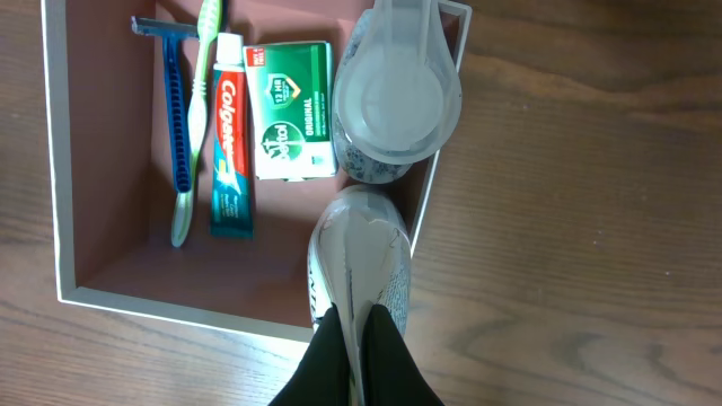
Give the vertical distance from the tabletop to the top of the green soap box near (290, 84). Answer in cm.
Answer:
3.3 cm.
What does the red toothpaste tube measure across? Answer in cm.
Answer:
2.2 cm.
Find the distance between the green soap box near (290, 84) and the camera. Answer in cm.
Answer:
23.1 cm.
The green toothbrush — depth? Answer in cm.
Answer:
25.0 cm.
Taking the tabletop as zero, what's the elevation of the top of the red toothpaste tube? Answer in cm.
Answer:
2.4 cm.
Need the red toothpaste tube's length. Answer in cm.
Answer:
14.4 cm.
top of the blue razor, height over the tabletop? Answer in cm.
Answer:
3.3 cm.
